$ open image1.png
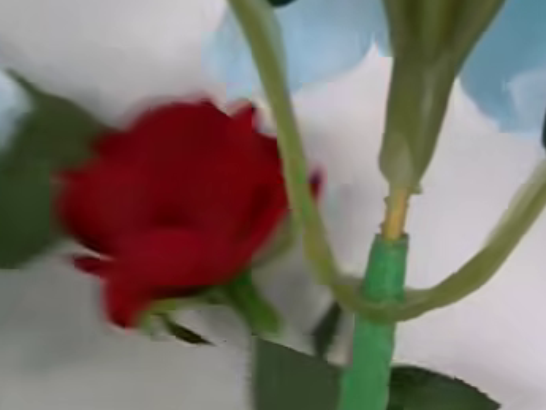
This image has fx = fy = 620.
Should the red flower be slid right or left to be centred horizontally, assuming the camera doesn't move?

right

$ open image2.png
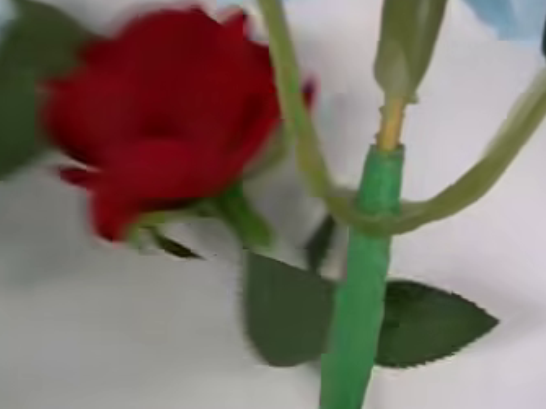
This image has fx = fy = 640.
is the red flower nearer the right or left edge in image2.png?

left

